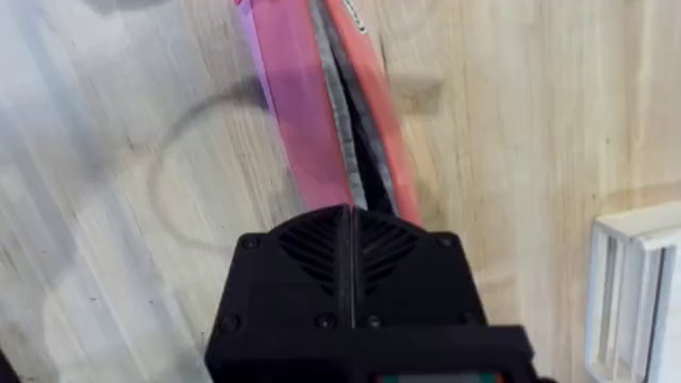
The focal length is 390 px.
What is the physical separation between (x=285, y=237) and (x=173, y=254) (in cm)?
20.9

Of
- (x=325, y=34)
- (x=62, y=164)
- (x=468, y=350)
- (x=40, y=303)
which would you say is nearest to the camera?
(x=468, y=350)

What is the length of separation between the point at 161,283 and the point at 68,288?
7.5 cm

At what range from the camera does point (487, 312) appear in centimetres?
39.8

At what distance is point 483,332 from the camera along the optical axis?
0.356 ft

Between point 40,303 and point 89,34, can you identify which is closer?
point 89,34

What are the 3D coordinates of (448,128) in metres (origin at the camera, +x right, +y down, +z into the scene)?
(0.089, -0.050, 0.336)

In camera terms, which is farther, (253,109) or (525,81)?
(525,81)

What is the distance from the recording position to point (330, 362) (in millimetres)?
104

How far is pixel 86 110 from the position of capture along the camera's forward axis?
0.292 meters

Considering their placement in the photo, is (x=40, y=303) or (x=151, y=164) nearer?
(x=151, y=164)

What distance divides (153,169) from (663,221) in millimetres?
452

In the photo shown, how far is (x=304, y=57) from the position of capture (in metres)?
0.223

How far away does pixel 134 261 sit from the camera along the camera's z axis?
331 millimetres

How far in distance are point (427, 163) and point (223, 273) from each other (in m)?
0.205

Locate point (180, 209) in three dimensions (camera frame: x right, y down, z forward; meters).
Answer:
(-0.137, 0.019, 0.324)

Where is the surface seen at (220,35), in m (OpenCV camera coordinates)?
(-0.093, -0.113, 0.291)

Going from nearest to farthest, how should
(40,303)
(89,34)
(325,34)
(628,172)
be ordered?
1. (325,34)
2. (89,34)
3. (40,303)
4. (628,172)

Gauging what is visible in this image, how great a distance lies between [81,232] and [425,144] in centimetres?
29.5

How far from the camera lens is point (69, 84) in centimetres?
28.6

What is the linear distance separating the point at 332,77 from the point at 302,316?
0.140 meters

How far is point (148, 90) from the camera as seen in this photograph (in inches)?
11.60

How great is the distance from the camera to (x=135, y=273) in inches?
13.19
